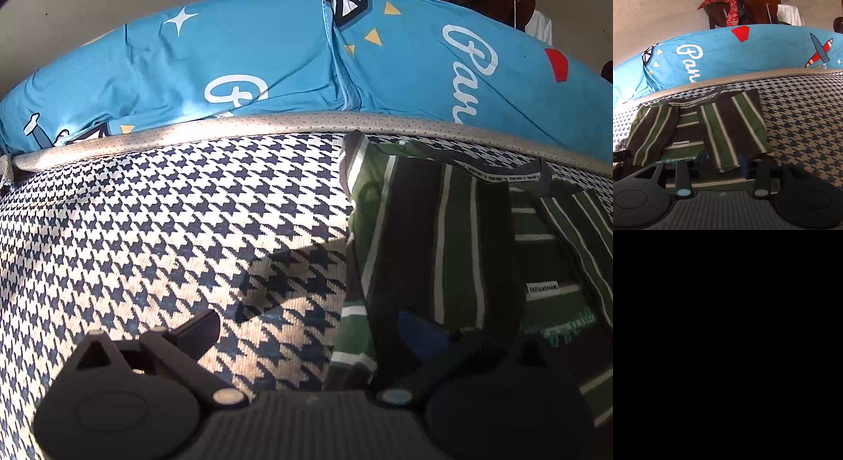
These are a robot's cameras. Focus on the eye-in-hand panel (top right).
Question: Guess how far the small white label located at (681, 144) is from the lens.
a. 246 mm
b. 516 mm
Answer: a. 246 mm

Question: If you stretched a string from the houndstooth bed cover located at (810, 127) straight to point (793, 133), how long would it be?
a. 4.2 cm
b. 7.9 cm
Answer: a. 4.2 cm

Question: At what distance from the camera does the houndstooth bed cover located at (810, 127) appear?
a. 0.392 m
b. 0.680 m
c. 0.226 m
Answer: c. 0.226 m

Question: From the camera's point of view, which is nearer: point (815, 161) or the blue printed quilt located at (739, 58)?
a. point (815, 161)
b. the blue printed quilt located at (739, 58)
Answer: a. point (815, 161)

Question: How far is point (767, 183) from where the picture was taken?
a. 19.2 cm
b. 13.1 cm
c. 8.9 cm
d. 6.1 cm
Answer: d. 6.1 cm

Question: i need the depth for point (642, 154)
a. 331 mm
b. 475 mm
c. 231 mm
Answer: c. 231 mm

